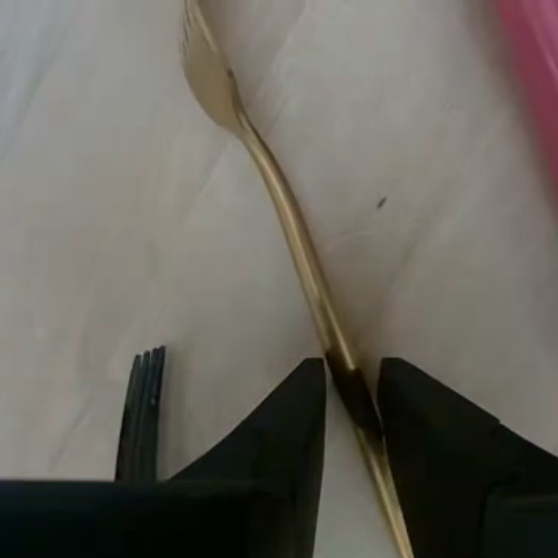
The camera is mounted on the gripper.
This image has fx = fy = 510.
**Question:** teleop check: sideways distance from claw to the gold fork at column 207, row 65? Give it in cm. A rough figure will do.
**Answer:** 3 centimetres left

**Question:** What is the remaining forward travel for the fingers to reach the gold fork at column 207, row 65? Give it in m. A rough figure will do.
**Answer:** 0.02 metres

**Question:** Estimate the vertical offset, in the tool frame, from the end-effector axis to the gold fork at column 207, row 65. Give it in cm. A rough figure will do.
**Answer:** 6 centimetres up

